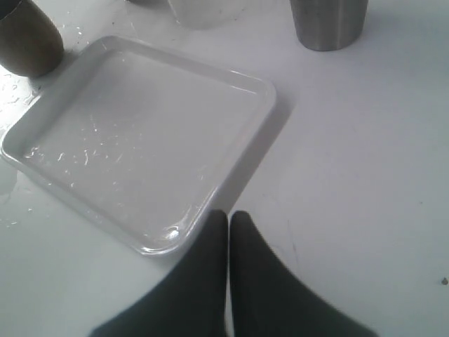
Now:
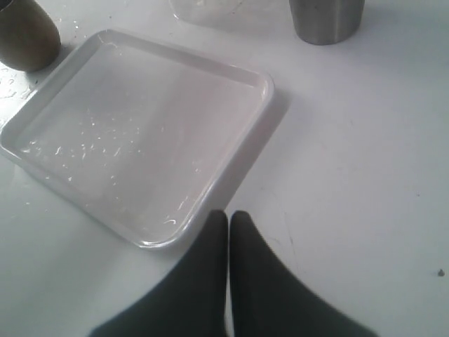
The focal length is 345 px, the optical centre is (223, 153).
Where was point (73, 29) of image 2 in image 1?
[76, 35]
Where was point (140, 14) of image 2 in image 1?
[143, 20]
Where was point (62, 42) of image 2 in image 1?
[65, 48]
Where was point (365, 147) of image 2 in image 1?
[367, 154]
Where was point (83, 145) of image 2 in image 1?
[85, 151]
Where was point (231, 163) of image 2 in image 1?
[233, 169]
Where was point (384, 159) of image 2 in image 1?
[387, 166]
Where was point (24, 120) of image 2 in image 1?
[27, 126]
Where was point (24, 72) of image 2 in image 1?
[27, 78]
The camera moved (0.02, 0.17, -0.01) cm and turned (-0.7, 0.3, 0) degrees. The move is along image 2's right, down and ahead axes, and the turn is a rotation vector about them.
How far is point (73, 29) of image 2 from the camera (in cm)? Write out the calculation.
Same point in image 1: (76, 35)
Lens distortion: small
With the camera's turn undone = (76, 35) rotated by (0.7, -0.3, 0) degrees = (73, 30)
Disparity in y = 30 - 29 = 1 px, too small to triangulate
Depth by eye ≈ 44.9 cm
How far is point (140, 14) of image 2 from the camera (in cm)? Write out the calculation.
Same point in image 1: (143, 20)
Lens distortion: small
With the camera's turn undone = (143, 20) rotated by (0.7, -0.3, 0) degrees = (141, 15)
Disparity in x = 141 - 140 = 1 px, too small to triangulate
Depth by eye ≈ 42.8 cm
